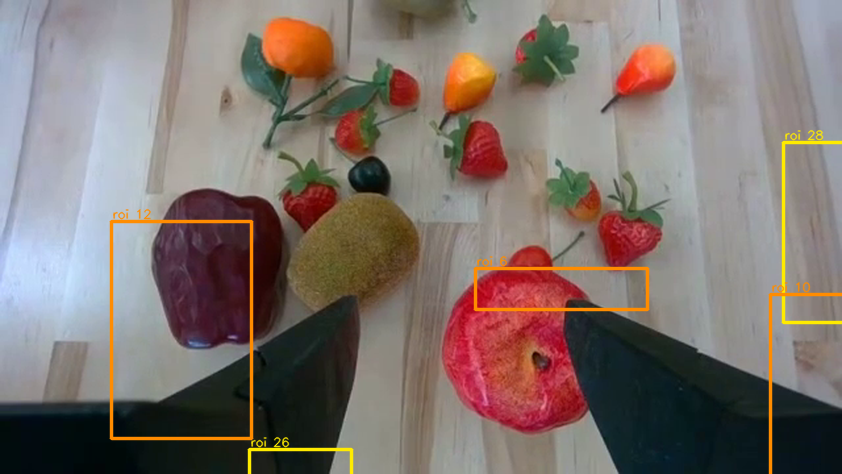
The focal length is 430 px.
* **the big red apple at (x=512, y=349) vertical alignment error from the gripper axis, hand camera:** Down by 2.0 in.
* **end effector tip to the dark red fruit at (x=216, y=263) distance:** 5.9 in.
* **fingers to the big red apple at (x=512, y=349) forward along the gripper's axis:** 2.4 in.
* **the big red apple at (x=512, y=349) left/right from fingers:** Right by 1.1 in.
